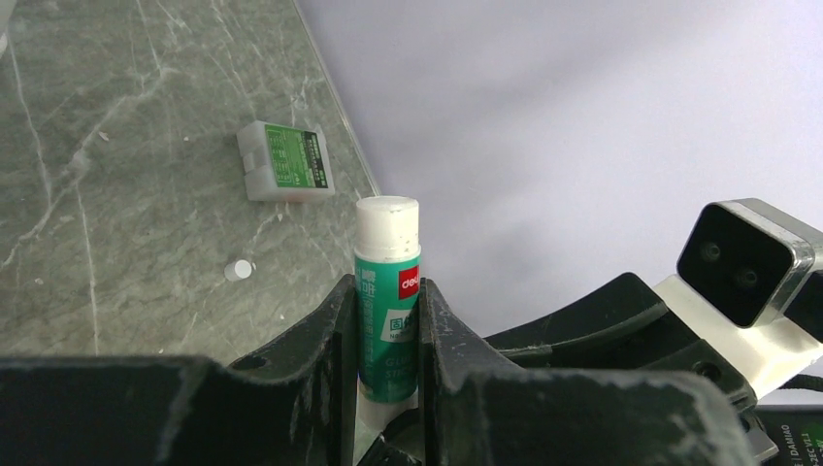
The glue stick @ <386, 245> — depth?
Answer: 4.5 in
In image terms, is the green label @ <292, 143> left of the end effector?
Answer: yes
What's the along-axis gap between the gripper tips and the green label @ <292, 143>?
Answer: 12.7 in
